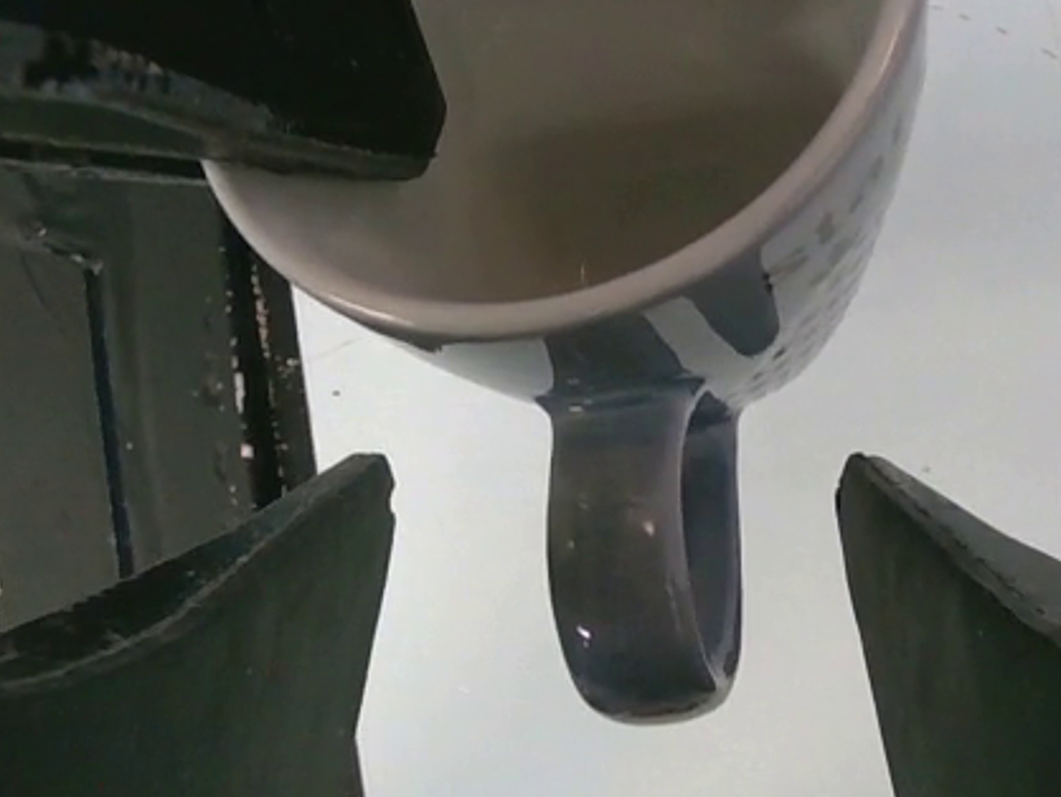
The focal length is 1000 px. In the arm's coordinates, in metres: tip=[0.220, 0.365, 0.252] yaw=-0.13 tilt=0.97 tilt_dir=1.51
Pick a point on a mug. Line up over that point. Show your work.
Mug: at (663, 52)
Where the gripper would land: (615, 474)
Error right in the image ≈ 0.009 m
Error up in the image ≈ 0.055 m
Image right, in the arm's axes = (cos(yaw), sin(yaw)) = (cos(-0.13), sin(-0.13)) = (0.992, -0.130)
Image up, in the arm's axes = (-sin(yaw), cos(yaw)) = (0.130, 0.992)
Move = error right · image right + error up · image up = 0.009 · (0.992, -0.130) + 0.055 · (0.130, 0.992) = (0.016, 0.053) m
New position = tip + move = (0.220, 0.365) + (0.016, 0.053) = (0.236, 0.418) m
Length of the move = √(0.016² + 0.053²) = 0.055 m
Lined up already (within 0.02 m)? 0.055 ≥ 0.02, so no
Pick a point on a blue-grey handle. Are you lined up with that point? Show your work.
Blue-grey handle: at (643, 572)
Where the gripper would land: (615, 474)
Error right in the image ≈ 0.009 m
Error up in the image ≈ -0.007 m
Image right, in the arm's axes = (cos(yaw), sin(yaw)) = (cos(-0.13), sin(-0.13)) = (0.992, -0.130)
Image up, in the arm's axes = (-sin(yaw), cos(yaw)) = (0.130, 0.992)
Move = error right · image right + error up · image up = 0.009 · (0.992, -0.130) + (-0.007) · (0.130, 0.992) = (0.008, -0.008) m
New position = tip + move = (0.220, 0.365) + (0.008, -0.008) = (0.228, 0.357) m
Length of the move = √(0.008² + (-0.008)²) = 0.011 m
Lined up (within 0.02 m)? 0.011 < 0.02, so yes
